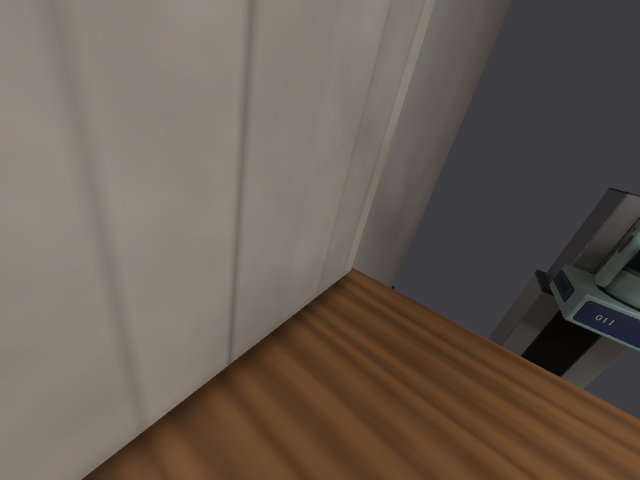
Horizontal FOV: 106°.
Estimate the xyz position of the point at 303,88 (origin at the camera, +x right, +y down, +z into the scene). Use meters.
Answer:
(-0.016, -0.144, 0.231)

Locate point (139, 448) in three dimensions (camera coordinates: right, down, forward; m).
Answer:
(-0.185, 0.213, 0.249)

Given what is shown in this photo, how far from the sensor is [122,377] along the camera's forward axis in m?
0.200

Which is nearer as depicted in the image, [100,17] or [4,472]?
[100,17]

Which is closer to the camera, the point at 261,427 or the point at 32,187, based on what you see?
the point at 32,187

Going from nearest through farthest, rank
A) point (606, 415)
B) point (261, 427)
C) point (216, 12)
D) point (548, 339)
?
point (216, 12) < point (261, 427) < point (606, 415) < point (548, 339)

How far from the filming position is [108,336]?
177 mm

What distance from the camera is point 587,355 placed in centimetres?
84.5

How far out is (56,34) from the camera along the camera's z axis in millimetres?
105

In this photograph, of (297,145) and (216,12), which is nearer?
(216,12)

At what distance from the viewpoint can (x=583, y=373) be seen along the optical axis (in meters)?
0.865

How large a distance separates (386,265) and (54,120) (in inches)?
60.06

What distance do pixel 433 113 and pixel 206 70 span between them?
1064mm

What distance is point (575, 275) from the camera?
2.407 ft

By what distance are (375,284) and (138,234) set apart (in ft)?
1.721

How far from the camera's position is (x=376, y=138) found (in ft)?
1.340

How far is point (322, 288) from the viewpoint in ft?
1.611

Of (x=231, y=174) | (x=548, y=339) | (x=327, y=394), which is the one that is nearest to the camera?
(x=231, y=174)

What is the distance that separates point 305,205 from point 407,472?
0.334 meters

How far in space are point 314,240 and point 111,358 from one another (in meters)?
0.259

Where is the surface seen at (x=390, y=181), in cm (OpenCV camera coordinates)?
(25.8, -21.4, 89.4)

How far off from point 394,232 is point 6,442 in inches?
51.91

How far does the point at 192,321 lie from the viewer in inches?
9.38
